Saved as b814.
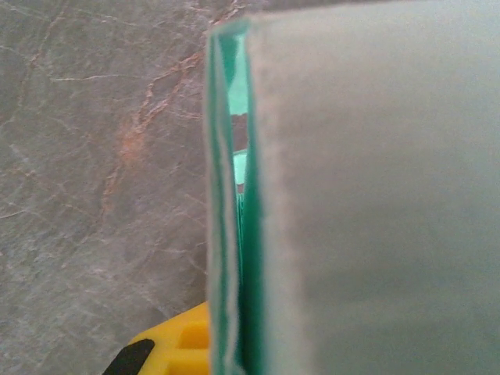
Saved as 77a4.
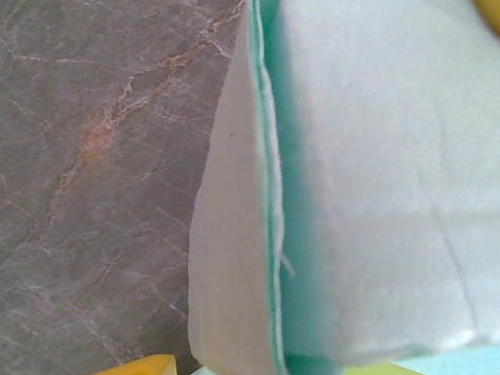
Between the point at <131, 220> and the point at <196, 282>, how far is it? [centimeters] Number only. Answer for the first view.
3.6
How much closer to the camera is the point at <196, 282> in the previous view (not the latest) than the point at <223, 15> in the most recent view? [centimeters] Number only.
5.2
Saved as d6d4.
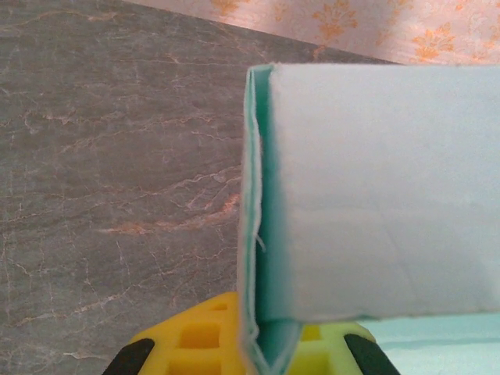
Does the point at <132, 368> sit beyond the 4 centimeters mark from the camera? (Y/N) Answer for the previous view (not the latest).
Y.
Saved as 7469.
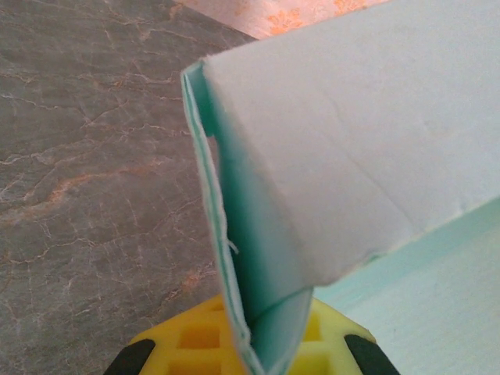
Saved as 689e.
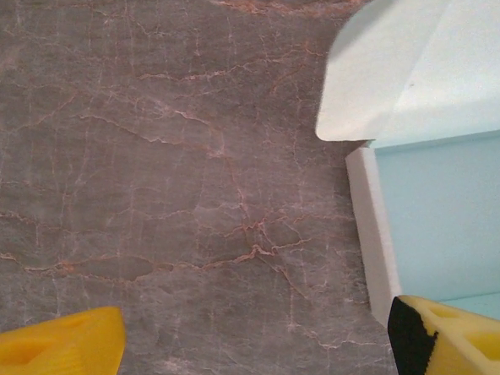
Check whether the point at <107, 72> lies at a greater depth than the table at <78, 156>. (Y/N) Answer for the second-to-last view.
Y.
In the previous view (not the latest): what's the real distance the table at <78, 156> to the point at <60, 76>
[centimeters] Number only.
7.5
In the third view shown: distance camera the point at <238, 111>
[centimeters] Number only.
31.6
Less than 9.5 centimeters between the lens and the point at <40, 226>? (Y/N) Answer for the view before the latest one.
N.
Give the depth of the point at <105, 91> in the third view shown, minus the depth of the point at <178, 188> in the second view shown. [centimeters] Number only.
15.5
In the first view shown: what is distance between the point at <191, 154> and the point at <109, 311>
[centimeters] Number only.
6.9
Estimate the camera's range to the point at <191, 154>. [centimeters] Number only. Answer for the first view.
12.9
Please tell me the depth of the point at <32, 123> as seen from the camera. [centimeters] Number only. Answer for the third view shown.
26.0
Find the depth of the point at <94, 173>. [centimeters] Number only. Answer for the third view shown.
24.4
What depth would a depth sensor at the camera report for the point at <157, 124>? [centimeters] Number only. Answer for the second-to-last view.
28.3
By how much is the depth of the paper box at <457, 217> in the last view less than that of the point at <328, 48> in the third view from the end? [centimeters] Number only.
21.2
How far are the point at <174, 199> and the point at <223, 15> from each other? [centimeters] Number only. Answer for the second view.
8.2
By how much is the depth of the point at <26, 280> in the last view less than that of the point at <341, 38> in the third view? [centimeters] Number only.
19.9
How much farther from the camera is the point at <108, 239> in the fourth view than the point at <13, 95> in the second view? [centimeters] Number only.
7.5
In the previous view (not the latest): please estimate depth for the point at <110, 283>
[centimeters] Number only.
20.5
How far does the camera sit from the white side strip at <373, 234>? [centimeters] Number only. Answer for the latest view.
19.0
